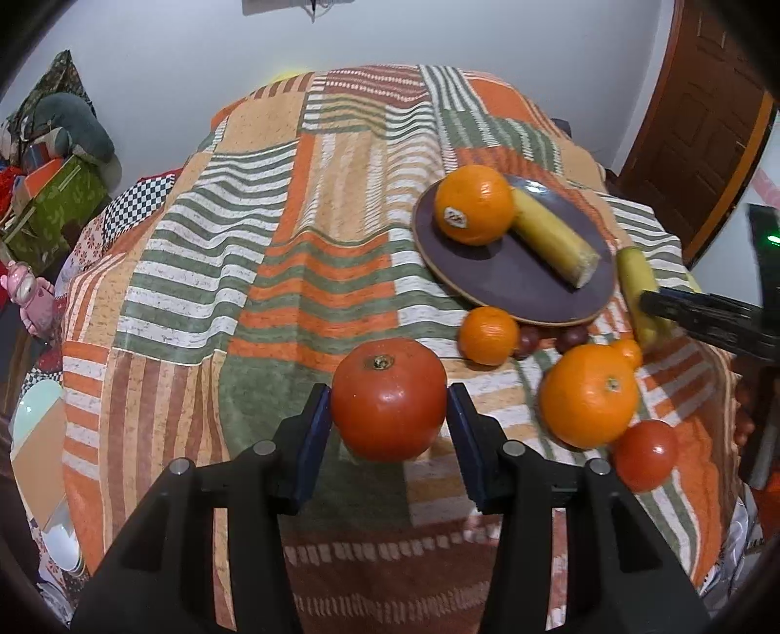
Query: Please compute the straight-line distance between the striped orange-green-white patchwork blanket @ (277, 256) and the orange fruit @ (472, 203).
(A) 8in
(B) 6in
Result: B
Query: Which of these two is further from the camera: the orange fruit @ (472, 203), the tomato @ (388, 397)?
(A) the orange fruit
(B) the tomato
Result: A
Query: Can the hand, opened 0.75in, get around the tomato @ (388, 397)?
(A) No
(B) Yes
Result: A
